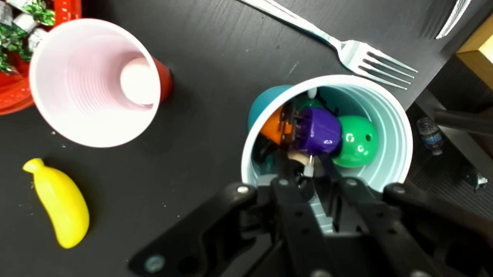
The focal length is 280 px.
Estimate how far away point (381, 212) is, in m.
0.10
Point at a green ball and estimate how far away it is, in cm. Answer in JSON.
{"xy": [360, 155], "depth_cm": 17.9}
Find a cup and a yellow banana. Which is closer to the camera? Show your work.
Cup: pixel (86, 50), depth ≈ 19.6 cm
Yellow banana: pixel (57, 189), depth ≈ 26.8 cm
Comparison: 19.6 < 26.8
Closer to the camera: cup
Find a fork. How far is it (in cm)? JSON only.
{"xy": [353, 50], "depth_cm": 25.8}
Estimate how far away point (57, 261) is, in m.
0.31
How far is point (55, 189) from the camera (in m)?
0.27
